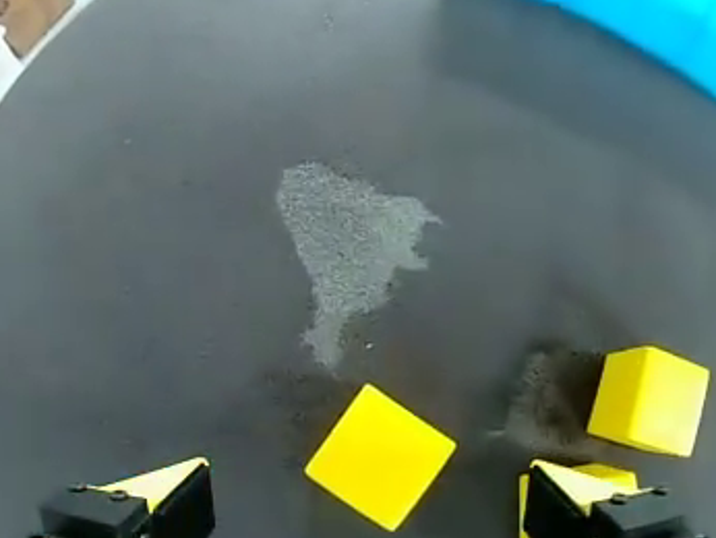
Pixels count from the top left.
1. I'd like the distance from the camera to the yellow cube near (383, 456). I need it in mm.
about 111 mm
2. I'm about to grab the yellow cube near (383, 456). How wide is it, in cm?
about 3.1 cm
